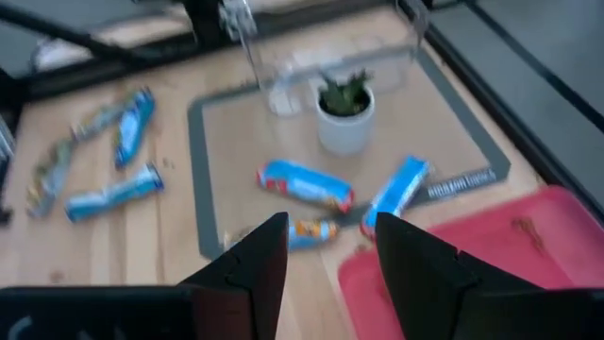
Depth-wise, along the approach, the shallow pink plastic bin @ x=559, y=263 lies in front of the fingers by 18 centimeters.
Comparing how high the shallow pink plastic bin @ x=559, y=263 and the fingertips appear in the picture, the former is lower.
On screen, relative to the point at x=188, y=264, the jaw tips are higher.
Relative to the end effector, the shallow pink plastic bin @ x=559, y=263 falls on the right.
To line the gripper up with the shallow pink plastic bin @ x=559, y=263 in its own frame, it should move 27 centimeters right and 16 centimeters down.
